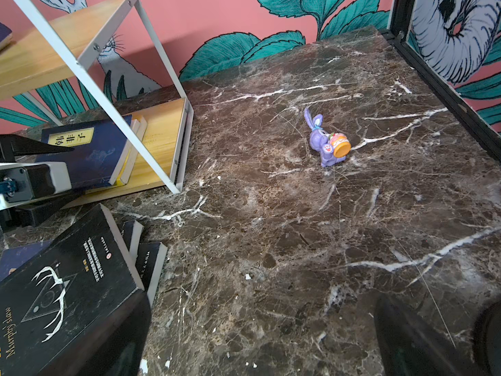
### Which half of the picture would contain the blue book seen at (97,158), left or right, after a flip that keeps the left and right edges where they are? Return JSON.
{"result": "left"}

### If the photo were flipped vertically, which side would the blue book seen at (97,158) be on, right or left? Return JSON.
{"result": "left"}

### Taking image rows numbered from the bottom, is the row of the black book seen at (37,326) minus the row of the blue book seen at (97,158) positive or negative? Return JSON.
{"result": "negative"}

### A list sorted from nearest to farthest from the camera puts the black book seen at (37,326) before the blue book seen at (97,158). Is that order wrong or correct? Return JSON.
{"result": "correct"}

